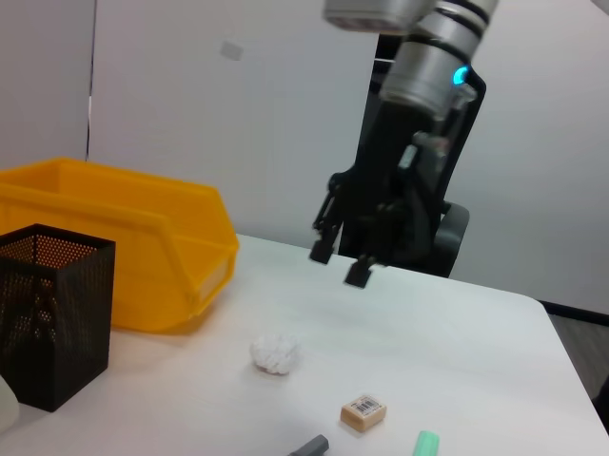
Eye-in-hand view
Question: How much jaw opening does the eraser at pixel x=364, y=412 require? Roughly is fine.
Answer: approx. 3 cm

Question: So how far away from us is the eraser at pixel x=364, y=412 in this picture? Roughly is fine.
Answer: approx. 45 cm

